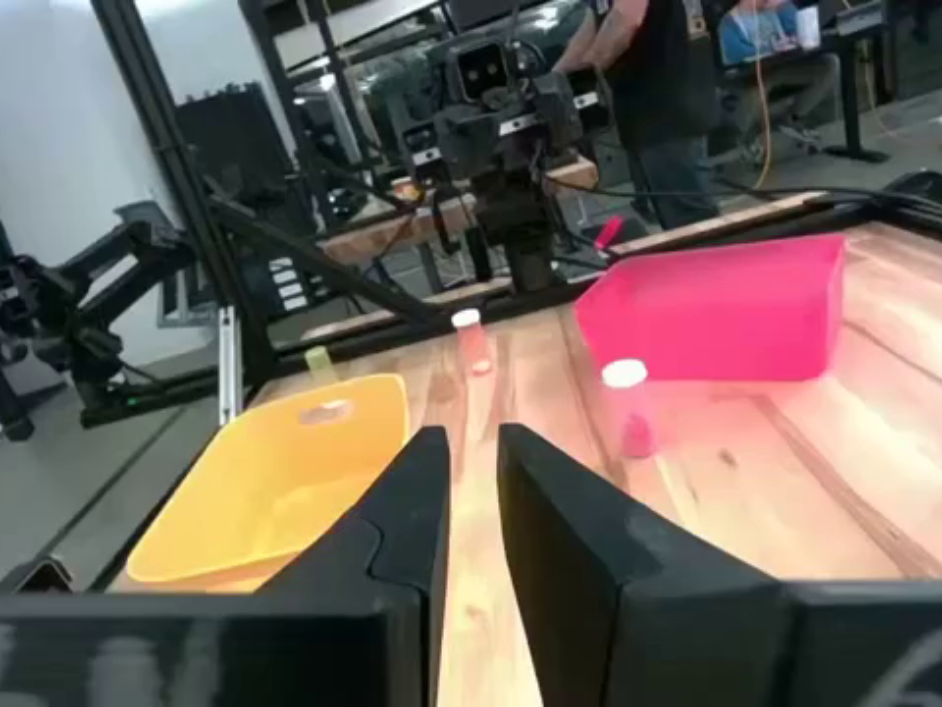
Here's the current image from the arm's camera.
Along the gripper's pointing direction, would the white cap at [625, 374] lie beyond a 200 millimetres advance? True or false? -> True.
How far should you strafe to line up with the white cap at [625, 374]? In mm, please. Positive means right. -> +123
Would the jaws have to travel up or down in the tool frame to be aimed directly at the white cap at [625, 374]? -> down
